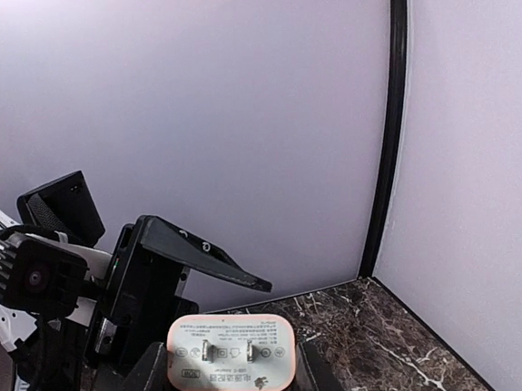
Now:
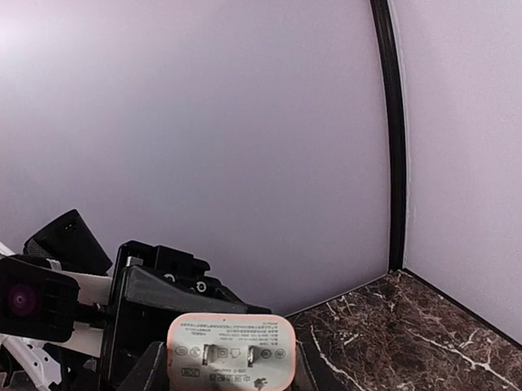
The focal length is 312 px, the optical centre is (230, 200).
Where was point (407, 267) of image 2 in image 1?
[376, 276]
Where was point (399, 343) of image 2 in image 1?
[359, 348]
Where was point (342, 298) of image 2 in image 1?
[310, 296]
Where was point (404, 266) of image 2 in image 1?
[374, 274]
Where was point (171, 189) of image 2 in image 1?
[162, 161]
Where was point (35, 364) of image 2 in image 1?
[3, 319]
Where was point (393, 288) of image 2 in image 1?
[360, 295]
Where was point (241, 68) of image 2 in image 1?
[252, 55]
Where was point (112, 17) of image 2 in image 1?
out of view
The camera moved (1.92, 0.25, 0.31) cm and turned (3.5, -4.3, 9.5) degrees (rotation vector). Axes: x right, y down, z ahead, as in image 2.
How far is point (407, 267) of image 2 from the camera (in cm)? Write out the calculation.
Same point in image 1: (376, 276)
Lens distortion: too large to triangulate
Depth ≈ 72.7 cm
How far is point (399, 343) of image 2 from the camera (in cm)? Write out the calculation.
Same point in image 1: (359, 348)
Lens distortion: too large to triangulate
Depth ≈ 48.8 cm
